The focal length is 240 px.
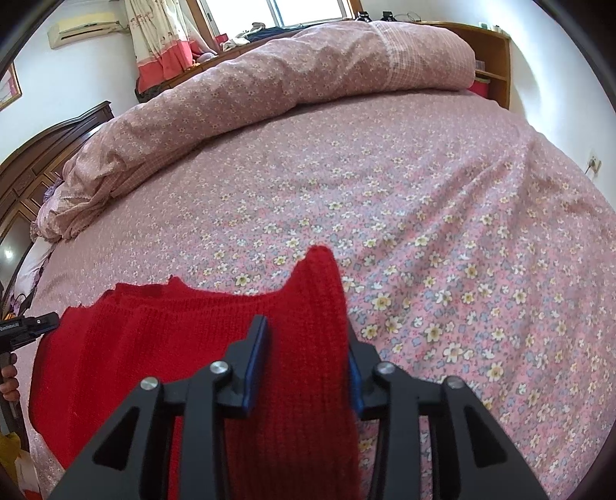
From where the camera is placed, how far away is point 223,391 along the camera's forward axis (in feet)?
0.23

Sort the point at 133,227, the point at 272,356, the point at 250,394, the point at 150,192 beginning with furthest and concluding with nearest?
the point at 150,192 → the point at 133,227 → the point at 272,356 → the point at 250,394

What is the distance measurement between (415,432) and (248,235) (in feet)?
0.66

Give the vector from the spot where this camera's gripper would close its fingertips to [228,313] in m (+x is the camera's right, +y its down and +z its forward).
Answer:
(-0.046, -0.004, 0.018)

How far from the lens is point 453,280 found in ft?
0.42

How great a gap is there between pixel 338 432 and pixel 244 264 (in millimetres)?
148

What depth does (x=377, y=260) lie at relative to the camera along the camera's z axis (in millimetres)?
156

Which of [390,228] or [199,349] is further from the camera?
[390,228]

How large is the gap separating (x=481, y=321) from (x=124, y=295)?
0.29m

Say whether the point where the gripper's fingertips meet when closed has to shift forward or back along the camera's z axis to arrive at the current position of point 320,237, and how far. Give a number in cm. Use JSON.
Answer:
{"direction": "forward", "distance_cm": 5.9}

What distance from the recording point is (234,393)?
7.0 cm

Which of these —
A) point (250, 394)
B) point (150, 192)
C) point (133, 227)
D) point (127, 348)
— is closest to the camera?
point (250, 394)

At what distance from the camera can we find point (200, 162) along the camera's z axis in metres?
0.39

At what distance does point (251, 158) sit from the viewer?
1.058 feet

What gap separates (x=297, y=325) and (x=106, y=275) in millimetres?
339

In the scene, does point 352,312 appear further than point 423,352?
Yes

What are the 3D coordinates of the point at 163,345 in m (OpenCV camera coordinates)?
(-0.094, 0.058, 0.139)

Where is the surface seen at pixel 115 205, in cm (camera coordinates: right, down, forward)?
(-46.2, -14.7, 45.5)

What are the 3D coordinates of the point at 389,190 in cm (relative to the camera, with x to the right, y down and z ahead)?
(8.5, -6.8, 20.0)

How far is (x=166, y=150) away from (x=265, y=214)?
35.3 centimetres

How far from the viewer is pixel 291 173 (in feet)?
0.86

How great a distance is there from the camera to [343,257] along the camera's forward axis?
167 millimetres

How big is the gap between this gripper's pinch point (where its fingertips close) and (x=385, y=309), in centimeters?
5.2

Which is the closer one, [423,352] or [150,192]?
[423,352]

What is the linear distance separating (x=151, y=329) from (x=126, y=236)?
27.7 cm

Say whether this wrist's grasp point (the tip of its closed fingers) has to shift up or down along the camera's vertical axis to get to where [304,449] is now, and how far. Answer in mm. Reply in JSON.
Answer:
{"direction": "down", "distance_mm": 41}

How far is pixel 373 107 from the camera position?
0.34m
